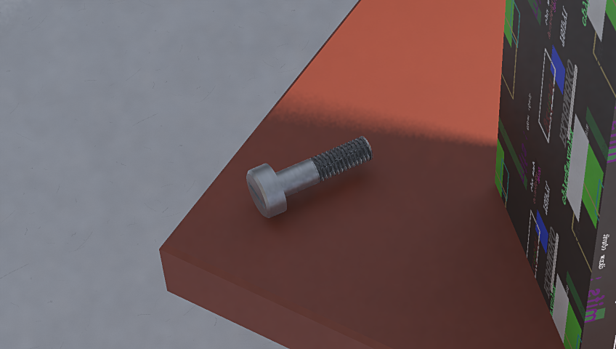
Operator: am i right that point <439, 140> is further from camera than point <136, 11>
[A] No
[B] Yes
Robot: [A] No
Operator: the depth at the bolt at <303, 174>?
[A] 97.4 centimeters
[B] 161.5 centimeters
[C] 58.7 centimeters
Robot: [C] 58.7 centimeters
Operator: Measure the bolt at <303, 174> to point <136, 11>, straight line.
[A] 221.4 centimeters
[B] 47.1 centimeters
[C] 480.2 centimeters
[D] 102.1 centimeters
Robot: [D] 102.1 centimeters
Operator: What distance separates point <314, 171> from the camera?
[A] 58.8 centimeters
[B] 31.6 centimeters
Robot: [A] 58.8 centimeters
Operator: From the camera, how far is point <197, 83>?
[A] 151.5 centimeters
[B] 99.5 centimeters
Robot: [A] 151.5 centimeters
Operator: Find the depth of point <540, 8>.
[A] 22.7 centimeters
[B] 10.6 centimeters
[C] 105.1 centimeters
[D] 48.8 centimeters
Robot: [D] 48.8 centimeters
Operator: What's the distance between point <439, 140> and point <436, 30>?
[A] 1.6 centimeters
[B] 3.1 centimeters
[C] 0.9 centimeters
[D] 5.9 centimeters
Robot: [D] 5.9 centimeters
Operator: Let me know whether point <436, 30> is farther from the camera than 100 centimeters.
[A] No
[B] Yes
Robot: [A] No
